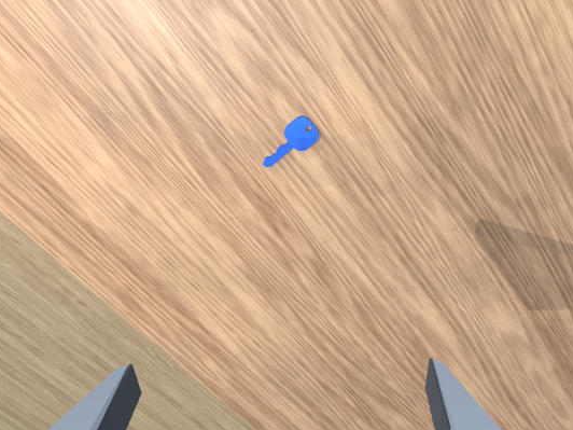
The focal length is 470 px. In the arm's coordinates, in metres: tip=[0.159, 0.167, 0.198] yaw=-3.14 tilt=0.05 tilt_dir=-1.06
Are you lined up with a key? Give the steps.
Key: at (295, 139)
Spot straight below the gripper: (316, 138)
Offset right in the picture ≈ -0.016 m
Offset up in the picture ≈ -0.001 m
Picture right, in the arm's axes = (cos(yaw), sin(yaw)) = (cos(-3.14), sin(-3.14)) = (-1.000, -0.002)
Picture up, in the arm's axes = (-sin(yaw), cos(yaw)) = (0.002, -1.000)
Move = offset right * picture right + offset up * picture up = -0.016 * (-1.000, -0.002) + (-0.001) * (0.002, -1.000) = (0.016, 0.001) m
Target = tip + move = (0.159, 0.167) + (0.016, 0.001) = (0.175, 0.168) m
Distance to move = sqrt(0.016^2 + 0.001^2) = 0.016 m
Lined up (within 0.02 m)? 0.016 < 0.02, so yes
